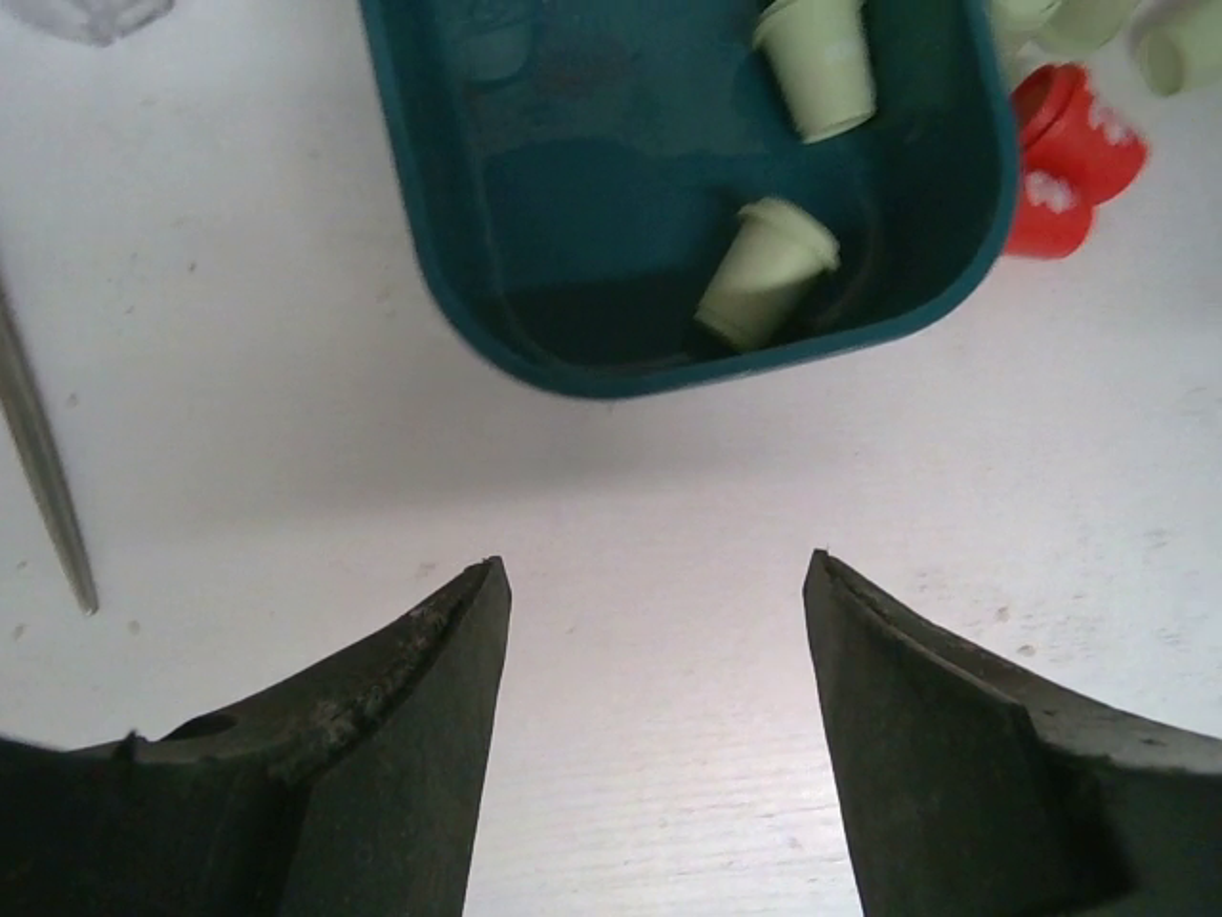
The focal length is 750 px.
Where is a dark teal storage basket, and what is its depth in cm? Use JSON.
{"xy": [583, 144], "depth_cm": 25.9}
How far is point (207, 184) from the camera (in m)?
0.256
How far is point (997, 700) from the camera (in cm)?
7.2
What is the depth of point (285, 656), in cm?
25.1
